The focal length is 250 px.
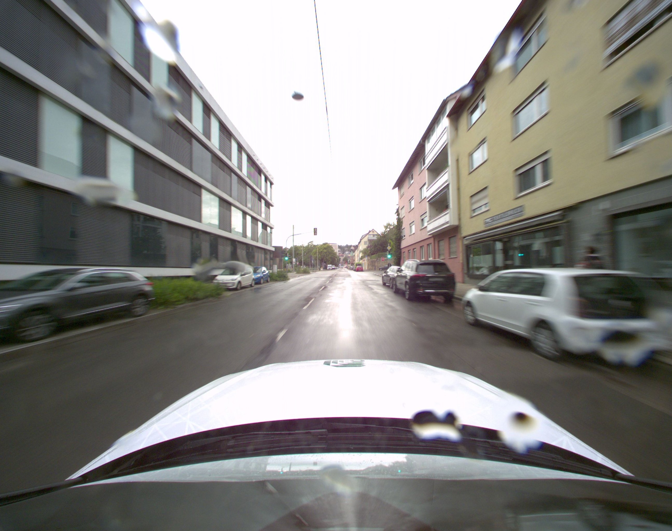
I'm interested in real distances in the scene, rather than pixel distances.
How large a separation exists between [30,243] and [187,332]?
29.6 ft

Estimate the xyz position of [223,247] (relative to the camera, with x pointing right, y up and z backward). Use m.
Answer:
(-11.34, 1.55, -24.37)

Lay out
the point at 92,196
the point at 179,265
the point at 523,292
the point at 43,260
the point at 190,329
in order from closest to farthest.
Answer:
1. the point at 523,292
2. the point at 190,329
3. the point at 43,260
4. the point at 92,196
5. the point at 179,265

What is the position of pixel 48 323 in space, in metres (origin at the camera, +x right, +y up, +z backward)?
(-6.74, -1.36, -5.80)

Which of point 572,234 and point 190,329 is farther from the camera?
point 572,234

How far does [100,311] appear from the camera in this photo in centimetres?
677

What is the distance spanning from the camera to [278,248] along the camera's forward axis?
50662 mm

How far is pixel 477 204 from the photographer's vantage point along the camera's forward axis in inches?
580

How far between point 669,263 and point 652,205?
2520mm

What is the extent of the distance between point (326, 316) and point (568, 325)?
5301 millimetres

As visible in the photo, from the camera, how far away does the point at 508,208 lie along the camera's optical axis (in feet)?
38.8

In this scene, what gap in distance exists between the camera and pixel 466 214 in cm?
1587

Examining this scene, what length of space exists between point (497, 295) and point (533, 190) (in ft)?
24.8

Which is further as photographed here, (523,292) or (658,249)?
(658,249)

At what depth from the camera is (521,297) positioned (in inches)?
183

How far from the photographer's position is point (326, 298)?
1157cm

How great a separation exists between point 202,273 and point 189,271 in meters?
1.86

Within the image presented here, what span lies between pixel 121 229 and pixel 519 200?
19.6 metres

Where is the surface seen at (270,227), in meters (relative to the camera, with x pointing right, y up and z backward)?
(-11.07, 5.73, -39.60)

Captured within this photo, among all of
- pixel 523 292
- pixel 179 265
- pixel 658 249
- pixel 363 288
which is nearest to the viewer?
pixel 523 292

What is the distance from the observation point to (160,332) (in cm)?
590

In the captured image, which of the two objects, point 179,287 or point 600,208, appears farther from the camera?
point 179,287

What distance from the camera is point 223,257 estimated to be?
24207mm
